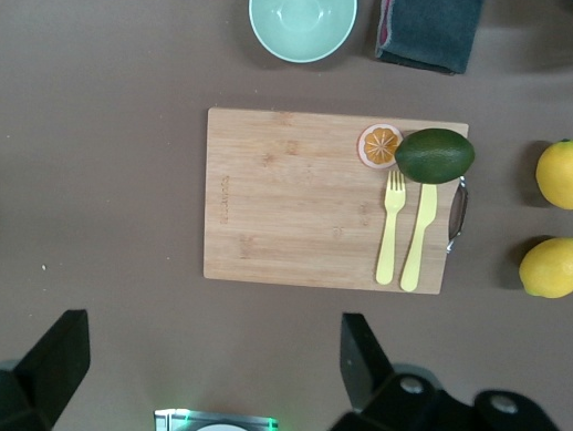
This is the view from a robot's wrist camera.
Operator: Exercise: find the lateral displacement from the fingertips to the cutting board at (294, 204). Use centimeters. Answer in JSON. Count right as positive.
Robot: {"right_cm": 7.8}
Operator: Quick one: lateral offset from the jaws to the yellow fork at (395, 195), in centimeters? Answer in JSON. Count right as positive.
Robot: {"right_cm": 20.5}
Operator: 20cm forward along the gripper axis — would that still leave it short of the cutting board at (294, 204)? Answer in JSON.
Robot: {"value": true}
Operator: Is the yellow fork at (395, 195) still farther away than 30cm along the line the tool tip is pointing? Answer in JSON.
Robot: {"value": true}
